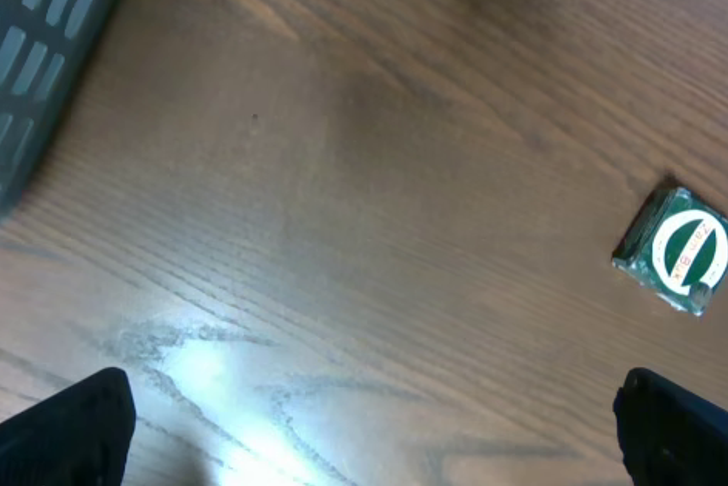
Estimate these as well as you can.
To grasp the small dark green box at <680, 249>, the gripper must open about 6.8 cm.
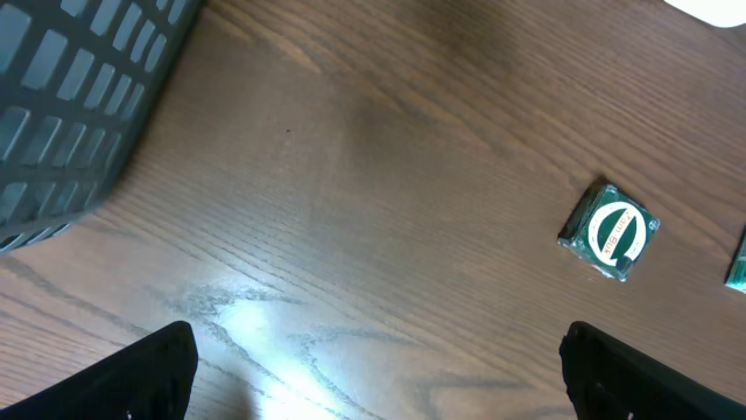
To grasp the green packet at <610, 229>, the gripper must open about 6.7 cm.
